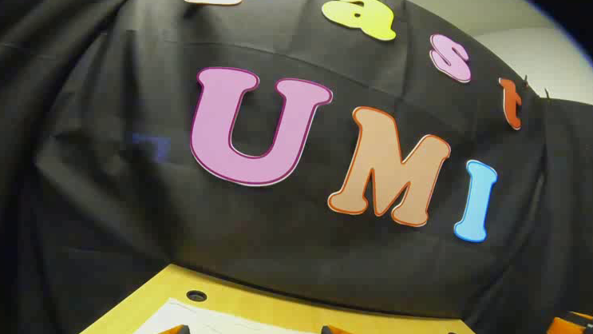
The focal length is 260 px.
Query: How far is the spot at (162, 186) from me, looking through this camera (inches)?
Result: 22.5 inches.
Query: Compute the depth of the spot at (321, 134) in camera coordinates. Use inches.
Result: 24.4 inches.
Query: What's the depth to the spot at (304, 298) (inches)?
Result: 24.4 inches.
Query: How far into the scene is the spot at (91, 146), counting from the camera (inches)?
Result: 20.4 inches.
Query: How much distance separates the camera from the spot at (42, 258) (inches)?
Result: 16.5 inches.
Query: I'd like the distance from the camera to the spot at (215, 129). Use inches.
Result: 23.4 inches.
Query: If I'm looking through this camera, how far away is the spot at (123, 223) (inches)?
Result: 21.4 inches.
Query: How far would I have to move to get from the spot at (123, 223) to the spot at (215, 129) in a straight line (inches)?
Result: 14.5 inches.
